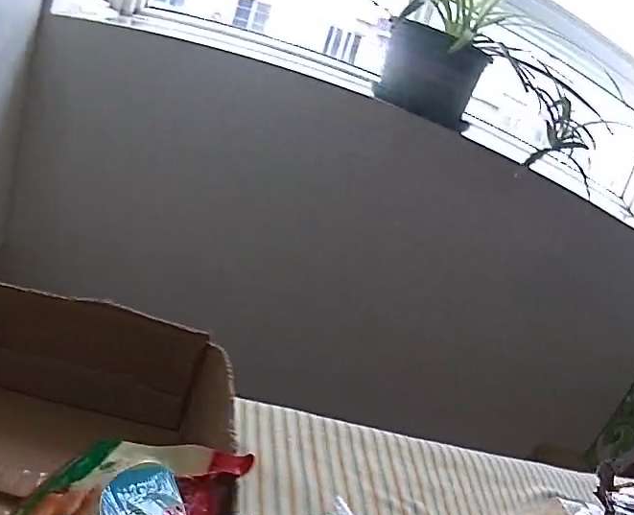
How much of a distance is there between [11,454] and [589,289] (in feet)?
2.967

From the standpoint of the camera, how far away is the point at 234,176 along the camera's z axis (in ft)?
2.424

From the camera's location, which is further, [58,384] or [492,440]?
[492,440]

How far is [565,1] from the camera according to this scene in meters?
1.539

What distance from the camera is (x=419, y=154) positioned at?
77.5 cm

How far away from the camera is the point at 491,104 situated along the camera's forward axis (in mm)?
1618

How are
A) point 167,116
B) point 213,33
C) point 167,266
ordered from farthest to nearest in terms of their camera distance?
point 213,33
point 167,266
point 167,116

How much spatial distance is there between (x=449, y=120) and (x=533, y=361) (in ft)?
1.390

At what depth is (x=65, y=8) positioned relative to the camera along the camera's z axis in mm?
676

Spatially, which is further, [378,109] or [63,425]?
[378,109]

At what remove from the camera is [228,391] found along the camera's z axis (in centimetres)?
26.5

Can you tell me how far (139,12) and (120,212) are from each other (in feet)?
2.692

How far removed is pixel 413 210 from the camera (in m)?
0.804

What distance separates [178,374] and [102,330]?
48 mm

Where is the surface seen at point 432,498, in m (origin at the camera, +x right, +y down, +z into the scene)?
(0.080, 0.148, 0.354)

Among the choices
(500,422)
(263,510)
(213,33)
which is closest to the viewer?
(263,510)

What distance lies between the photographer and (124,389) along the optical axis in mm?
301

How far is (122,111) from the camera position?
678mm

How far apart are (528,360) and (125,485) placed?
93.7 cm

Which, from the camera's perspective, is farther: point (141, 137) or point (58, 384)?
point (141, 137)

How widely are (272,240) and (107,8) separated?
82.4 cm

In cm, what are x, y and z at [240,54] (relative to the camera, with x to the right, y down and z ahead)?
(-7.9, -24.8, 68.4)

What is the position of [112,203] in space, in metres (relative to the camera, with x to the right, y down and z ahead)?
(-0.254, -0.073, 0.718)
